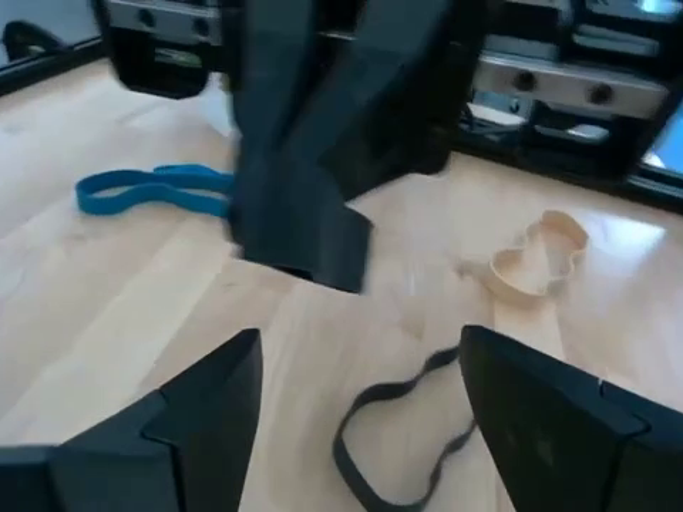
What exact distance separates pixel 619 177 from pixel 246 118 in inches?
4.57

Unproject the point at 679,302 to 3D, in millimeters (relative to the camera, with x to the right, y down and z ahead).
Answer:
(270, 37, 381)

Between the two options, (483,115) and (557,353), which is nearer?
(557,353)

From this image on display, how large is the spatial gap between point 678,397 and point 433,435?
0.174m

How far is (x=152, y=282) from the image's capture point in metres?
0.283

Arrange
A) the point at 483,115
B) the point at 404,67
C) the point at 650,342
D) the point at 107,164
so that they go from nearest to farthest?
the point at 404,67, the point at 650,342, the point at 107,164, the point at 483,115

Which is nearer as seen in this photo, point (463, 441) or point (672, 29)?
point (672, 29)

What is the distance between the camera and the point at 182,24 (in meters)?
0.150

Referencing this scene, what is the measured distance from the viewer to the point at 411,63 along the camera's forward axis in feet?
0.362

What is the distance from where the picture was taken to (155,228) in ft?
1.060

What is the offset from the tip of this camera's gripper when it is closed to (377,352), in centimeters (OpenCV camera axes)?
(1.7, 3.7, 16.8)

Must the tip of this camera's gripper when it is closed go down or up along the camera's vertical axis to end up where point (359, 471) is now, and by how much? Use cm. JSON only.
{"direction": "down", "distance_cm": 8.2}

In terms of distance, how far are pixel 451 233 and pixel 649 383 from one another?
0.171m

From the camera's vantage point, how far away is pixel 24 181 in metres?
0.335

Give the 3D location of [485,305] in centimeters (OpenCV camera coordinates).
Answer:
(10.2, 3.5, 33.2)

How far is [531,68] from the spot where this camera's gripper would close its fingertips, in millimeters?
89

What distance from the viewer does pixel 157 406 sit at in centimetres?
6.6

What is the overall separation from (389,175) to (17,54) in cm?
55.9

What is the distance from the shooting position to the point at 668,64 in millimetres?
128

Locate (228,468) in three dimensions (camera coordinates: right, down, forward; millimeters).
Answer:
(-20, 37, 78)

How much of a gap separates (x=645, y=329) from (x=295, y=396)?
268 mm

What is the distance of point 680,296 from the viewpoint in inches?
15.30

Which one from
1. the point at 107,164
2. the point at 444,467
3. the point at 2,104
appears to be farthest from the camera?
the point at 2,104

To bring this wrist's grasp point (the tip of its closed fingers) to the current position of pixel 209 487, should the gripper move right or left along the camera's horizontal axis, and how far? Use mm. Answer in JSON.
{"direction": "left", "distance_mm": 24}

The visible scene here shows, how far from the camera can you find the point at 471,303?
33.0cm

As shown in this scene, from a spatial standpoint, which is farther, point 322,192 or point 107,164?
point 107,164

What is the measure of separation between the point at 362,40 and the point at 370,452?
0.621ft
